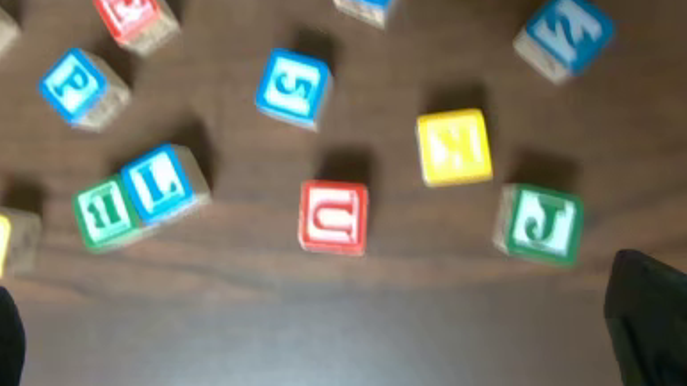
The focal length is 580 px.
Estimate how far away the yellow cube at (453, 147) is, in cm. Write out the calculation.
Real span ≈ 3.3 cm
Edge pixels: (449, 113), (459, 183)
Span in pixels = √((459 − 449)² + (183 − 113)²) = 71 px
Depth = focal length × real span / span in pixels = 580 × 3.3 / 71 = 27.0 cm
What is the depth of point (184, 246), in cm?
31.4
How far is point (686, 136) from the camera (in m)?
0.28
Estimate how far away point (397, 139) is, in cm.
30.2
